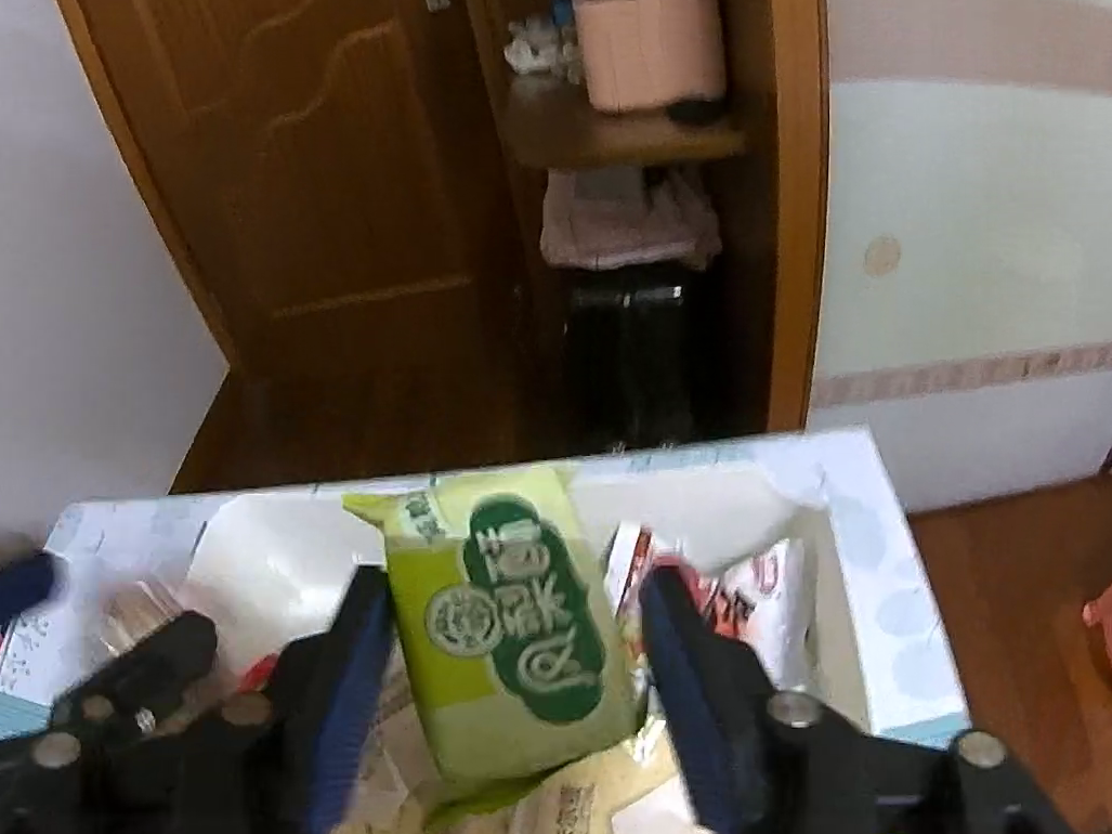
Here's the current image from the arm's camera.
<question>Give me the width of the green packet, please.</question>
<answer>Approximately 1.4 inches</answer>
<question>So how far is the tray at x=795, y=518 from the green packet at x=514, y=626?</question>
<answer>Approximately 9.0 inches</answer>
